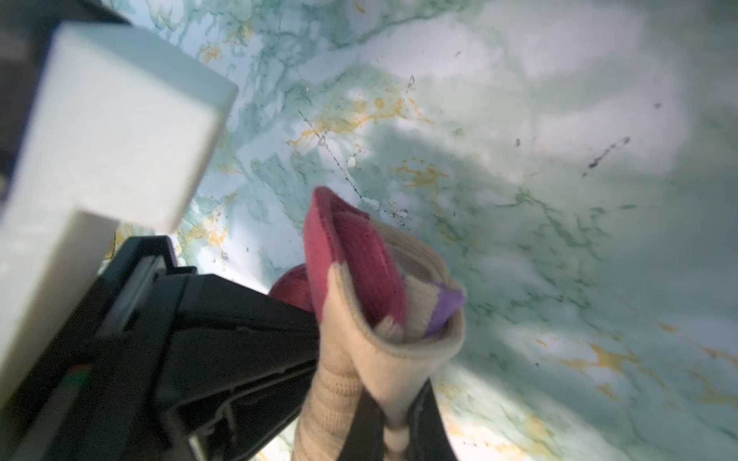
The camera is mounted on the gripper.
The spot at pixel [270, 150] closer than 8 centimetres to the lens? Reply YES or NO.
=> NO
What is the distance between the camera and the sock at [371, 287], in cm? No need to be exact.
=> 7 centimetres or so.
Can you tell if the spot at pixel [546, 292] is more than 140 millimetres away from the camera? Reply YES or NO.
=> NO
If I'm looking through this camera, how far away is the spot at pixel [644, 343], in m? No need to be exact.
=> Around 0.08 metres.
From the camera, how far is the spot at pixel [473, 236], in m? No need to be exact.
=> Estimated at 0.10 metres.
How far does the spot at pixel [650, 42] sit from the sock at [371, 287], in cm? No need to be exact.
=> 10 centimetres or so.
